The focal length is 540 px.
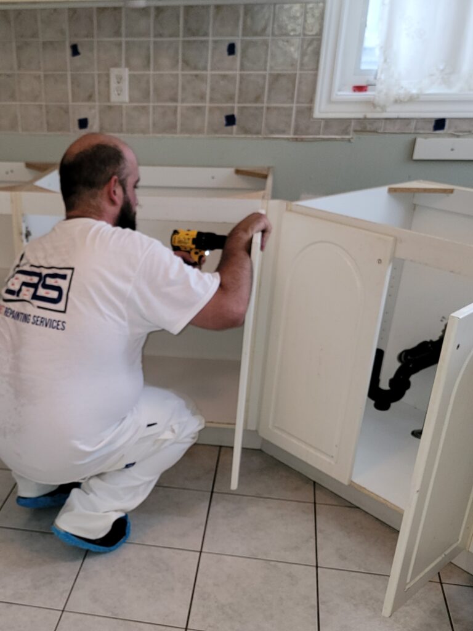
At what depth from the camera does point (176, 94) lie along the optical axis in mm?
1990

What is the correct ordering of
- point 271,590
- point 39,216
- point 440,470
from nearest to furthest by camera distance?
point 440,470, point 271,590, point 39,216

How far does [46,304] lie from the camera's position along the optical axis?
117 centimetres

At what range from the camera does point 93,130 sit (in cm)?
208

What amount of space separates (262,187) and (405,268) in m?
0.62

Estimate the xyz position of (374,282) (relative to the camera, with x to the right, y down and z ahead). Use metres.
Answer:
(0.34, -0.08, 1.33)

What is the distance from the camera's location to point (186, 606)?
49.9 inches

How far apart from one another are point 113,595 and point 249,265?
0.85m

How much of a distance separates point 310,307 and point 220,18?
1106 mm

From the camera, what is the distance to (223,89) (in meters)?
1.96

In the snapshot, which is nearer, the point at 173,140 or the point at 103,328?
the point at 103,328

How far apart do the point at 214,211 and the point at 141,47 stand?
33.5 inches

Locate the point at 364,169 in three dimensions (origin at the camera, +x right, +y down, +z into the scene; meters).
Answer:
(0.48, -0.54, 2.01)

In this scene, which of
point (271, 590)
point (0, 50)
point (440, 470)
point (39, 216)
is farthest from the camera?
point (0, 50)

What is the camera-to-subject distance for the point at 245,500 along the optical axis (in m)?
1.63

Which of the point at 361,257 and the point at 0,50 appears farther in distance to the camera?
the point at 0,50

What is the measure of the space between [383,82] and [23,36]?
1305 millimetres

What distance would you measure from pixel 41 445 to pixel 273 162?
4.35ft

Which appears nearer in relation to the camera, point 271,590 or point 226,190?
point 271,590

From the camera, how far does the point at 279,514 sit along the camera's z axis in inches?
62.1

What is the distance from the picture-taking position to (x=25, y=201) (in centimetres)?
151

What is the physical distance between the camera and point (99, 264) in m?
1.15

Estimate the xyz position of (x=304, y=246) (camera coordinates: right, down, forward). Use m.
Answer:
(0.18, -0.19, 1.47)
